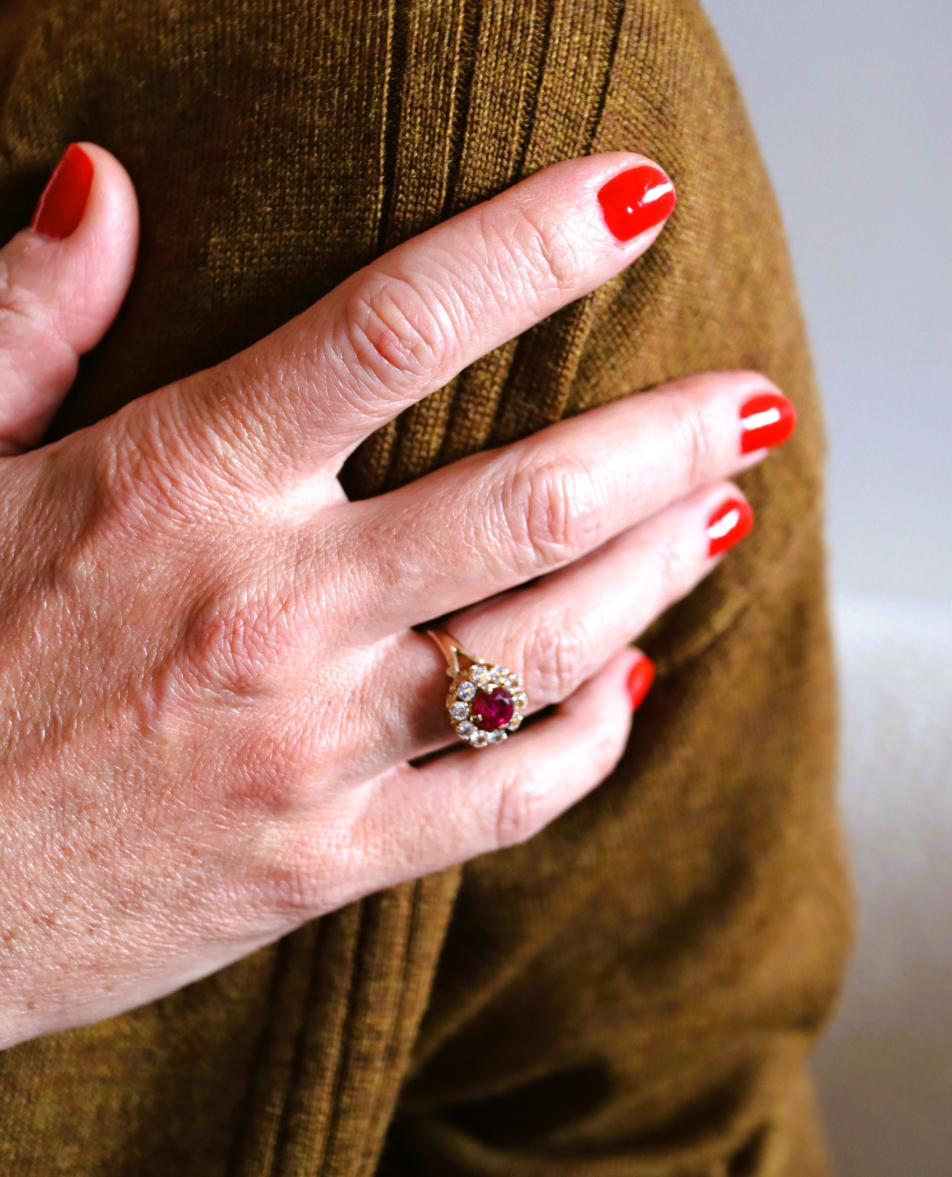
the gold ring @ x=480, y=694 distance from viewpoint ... 21 centimetres.
